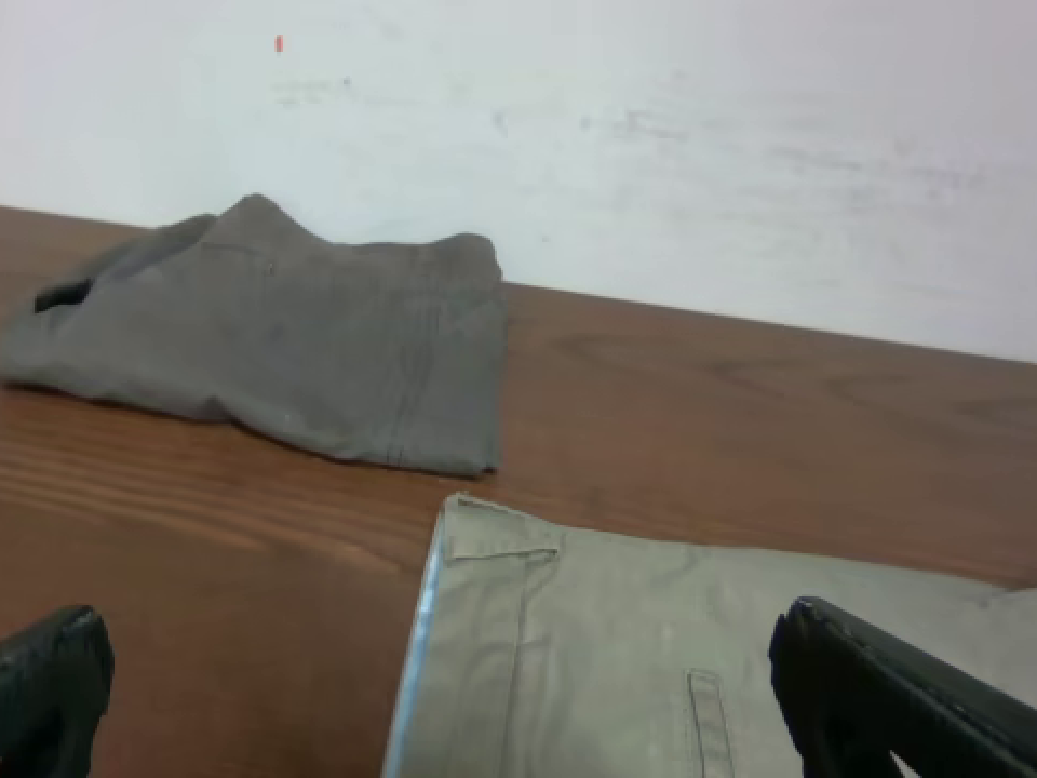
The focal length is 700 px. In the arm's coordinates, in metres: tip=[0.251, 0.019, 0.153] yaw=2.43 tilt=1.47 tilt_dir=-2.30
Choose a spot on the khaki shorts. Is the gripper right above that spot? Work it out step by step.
Khaki shorts: pixel (720, 649)
Going straight down, the gripper lands: below the image
Gap right in the image ≈ 0.146 m
Gap up in the image ≈ 0.138 m
Image right, in the arm's axes = (cos(yaw), sin(yaw)) = (cos(2.43), sin(2.43)) = (-0.757, 0.653)
Image up, in the arm's axes = (-sin(yaw), cos(yaw)) = (-0.653, -0.757)
Move = gap right × image right + gap up × image up = 0.146 × (-0.757, 0.653) + 0.138 × (-0.653, -0.757) = (-0.201, -0.009) m
Goal = tip + move = (0.251, 0.019) + (-0.201, -0.009) = (0.050, 0.010) m
Distance to move = √((-0.201)² + (-0.009)²) = 0.201 m
Lined up (within 0.02 m)? 0.201 ≥ 0.02, so no
